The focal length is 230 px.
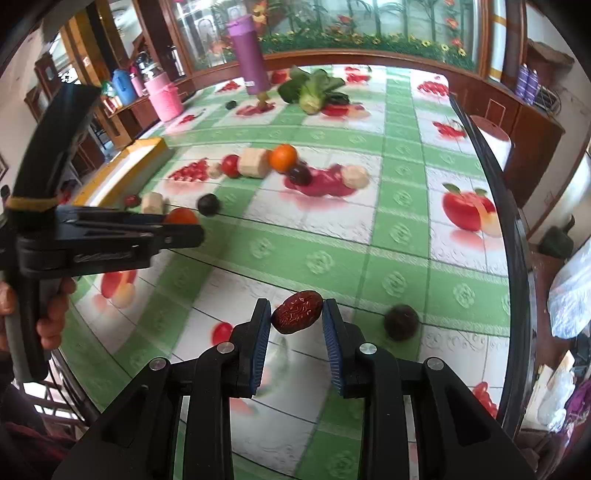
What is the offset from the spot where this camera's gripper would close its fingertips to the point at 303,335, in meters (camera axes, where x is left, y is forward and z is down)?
(-0.006, 0.033, 0.031)

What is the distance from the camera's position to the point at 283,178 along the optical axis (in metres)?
0.262

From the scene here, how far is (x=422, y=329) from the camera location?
0.147 meters

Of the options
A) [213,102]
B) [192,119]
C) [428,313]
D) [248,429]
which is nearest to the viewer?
[248,429]

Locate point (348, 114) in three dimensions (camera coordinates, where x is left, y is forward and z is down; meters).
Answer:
(-0.095, 0.337, -0.229)

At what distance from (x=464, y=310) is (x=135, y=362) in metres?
0.305

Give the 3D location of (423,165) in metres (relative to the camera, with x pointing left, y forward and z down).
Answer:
(-0.166, 0.244, -0.104)

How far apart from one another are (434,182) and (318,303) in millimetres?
214

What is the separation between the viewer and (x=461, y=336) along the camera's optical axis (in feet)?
0.442

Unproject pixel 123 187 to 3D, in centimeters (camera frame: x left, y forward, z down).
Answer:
(27.0, 27.8, -9.4)

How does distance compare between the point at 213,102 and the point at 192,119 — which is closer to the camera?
the point at 192,119

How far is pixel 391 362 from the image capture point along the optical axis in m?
0.067

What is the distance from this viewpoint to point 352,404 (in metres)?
0.128

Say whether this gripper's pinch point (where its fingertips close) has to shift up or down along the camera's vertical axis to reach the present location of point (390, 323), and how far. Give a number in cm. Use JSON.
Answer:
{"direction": "down", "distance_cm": 1.8}

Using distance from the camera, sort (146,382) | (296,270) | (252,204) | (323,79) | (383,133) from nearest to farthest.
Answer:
(146,382) < (296,270) < (252,204) < (383,133) < (323,79)

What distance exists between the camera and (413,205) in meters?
0.212

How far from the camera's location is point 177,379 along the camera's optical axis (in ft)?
0.203

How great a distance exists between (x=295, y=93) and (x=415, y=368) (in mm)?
454

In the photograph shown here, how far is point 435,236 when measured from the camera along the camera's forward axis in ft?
0.616

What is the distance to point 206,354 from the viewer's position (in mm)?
73

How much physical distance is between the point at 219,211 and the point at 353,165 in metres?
0.169

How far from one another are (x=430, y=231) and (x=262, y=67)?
1.695 ft

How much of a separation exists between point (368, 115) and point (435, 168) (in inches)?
6.36

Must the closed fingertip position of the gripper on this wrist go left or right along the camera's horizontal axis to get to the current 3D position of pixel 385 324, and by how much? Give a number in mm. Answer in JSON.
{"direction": "right", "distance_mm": 68}

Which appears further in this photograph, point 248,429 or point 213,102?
point 213,102

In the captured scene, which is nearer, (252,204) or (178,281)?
(178,281)

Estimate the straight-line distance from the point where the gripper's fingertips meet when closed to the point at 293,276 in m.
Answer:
0.063
